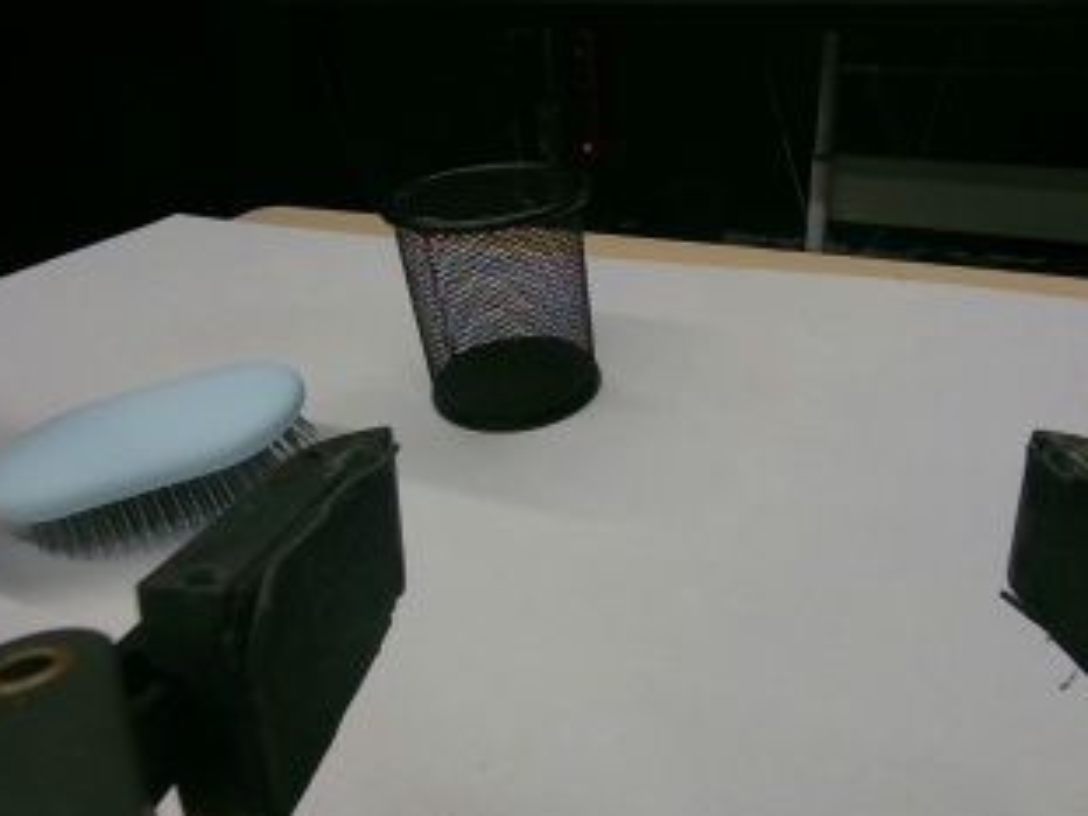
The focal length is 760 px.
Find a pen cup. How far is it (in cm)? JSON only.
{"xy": [484, 341], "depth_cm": 32.4}
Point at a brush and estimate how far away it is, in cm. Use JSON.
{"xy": [131, 467], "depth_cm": 27.6}
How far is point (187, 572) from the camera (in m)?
0.063
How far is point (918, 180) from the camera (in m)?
1.669
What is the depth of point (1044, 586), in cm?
9.0
